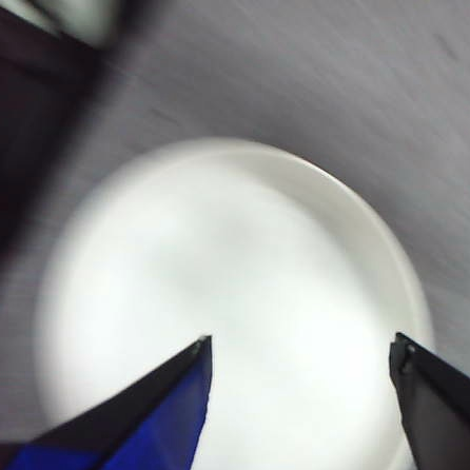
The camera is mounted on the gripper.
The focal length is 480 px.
Only counting the approach direction, the plate @ column 228, row 239 is forward of the fingertip plane by 13.8 centimetres.
To be in line with the plate @ column 228, row 239, the fingertips should slide 4.2 centimetres to the left.
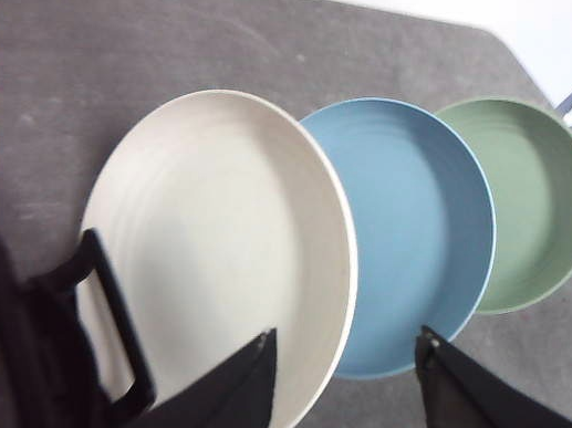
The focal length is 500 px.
Only counting the approach direction, the blue plate @ column 417, row 189 is forward of the fingertip plane by 24.9 centimetres.
To be in line with the blue plate @ column 417, row 189, the fingertips should slide 5.2 centimetres to the right.
